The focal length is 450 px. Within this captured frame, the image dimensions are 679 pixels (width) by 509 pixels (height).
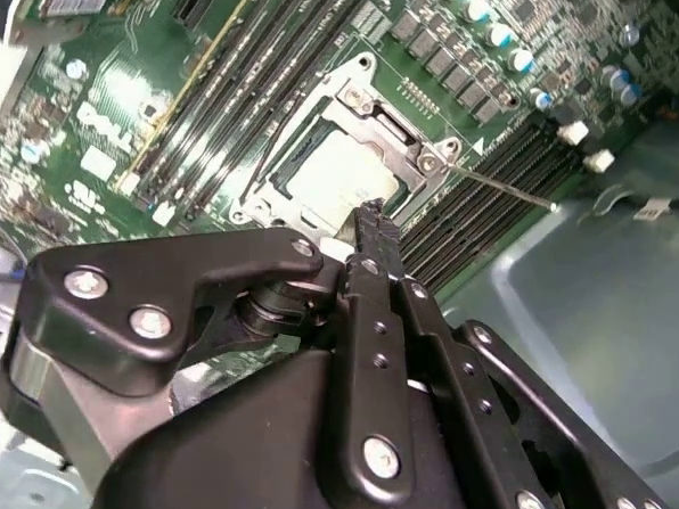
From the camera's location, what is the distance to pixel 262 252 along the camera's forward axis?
10.6cm

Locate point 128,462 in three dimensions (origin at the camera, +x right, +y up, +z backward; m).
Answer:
(-0.026, -0.026, -0.055)

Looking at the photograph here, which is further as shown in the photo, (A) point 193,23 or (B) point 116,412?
(A) point 193,23

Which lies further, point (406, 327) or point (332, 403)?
point (406, 327)

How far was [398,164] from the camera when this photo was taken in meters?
0.209

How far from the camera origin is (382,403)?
7.5cm

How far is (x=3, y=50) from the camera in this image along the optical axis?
0.180 meters

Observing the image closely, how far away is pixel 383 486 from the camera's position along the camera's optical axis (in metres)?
0.060

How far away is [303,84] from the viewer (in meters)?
0.197

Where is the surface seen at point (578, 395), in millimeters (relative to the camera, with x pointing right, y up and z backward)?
(88, -52, -166)

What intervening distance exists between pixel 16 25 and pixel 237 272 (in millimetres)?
102

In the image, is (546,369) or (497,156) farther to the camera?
(497,156)

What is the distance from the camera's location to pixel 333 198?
21.6 cm

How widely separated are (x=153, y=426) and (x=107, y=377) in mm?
10

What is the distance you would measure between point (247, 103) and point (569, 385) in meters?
0.175

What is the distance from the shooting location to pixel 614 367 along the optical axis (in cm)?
16.2

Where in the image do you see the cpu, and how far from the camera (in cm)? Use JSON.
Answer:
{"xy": [349, 169], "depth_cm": 21.0}

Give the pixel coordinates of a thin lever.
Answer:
(504, 186)

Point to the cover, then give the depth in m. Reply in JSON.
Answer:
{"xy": [401, 124], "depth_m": 0.199}

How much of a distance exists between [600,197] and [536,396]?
0.141 m
